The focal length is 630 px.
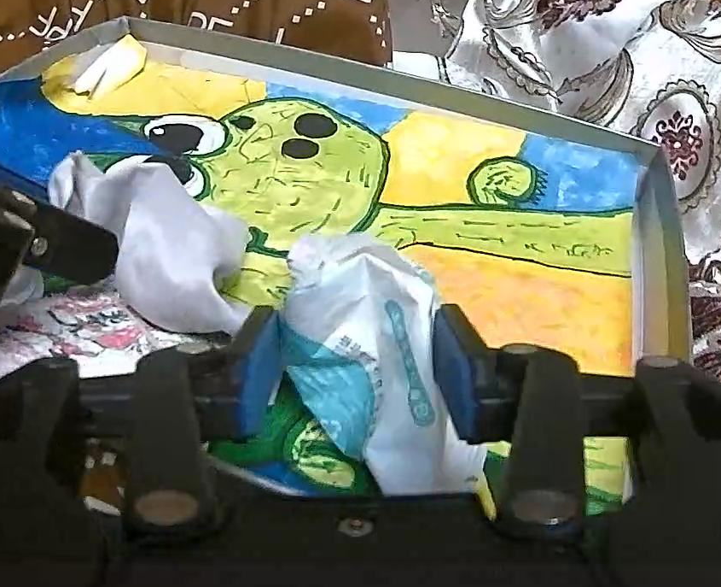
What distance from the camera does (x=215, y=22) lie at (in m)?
0.373

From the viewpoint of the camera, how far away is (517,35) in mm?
428

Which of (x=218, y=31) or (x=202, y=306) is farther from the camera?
(x=218, y=31)

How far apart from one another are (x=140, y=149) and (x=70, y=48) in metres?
0.096

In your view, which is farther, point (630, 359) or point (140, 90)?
point (140, 90)

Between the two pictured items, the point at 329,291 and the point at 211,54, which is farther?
the point at 211,54

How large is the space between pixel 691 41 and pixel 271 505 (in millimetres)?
353

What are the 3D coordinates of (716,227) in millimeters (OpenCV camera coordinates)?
(186, -28, 294)

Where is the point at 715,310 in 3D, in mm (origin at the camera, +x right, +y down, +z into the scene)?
(129, 11, 206)

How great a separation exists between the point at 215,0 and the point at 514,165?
0.220 m

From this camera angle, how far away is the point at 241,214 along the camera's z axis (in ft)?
0.890

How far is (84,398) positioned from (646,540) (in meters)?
0.075

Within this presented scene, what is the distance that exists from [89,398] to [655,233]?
0.245m

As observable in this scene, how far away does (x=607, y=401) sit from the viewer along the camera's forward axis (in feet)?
0.296

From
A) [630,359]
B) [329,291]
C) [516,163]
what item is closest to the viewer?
[329,291]

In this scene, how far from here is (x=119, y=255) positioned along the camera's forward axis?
6.61 inches

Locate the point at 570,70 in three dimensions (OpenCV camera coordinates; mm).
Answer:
(145, -149, 398)

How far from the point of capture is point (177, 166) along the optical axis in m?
0.294

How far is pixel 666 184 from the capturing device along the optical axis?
0.879 feet

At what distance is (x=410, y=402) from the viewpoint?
0.140 meters

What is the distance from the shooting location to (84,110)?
12.69 inches

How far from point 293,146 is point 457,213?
0.300ft

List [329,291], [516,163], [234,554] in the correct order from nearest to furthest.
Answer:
[234,554]
[329,291]
[516,163]
